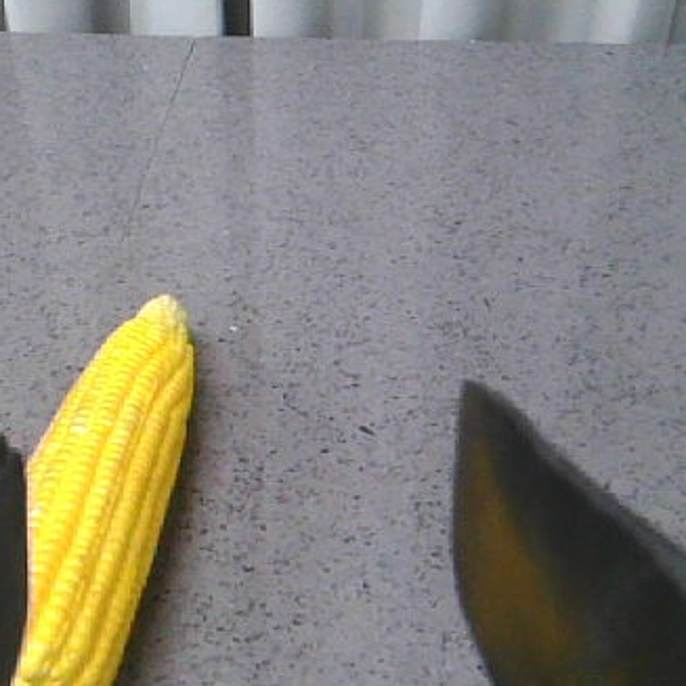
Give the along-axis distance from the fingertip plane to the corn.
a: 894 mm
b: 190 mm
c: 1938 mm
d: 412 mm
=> b
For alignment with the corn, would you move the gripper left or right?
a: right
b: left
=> b
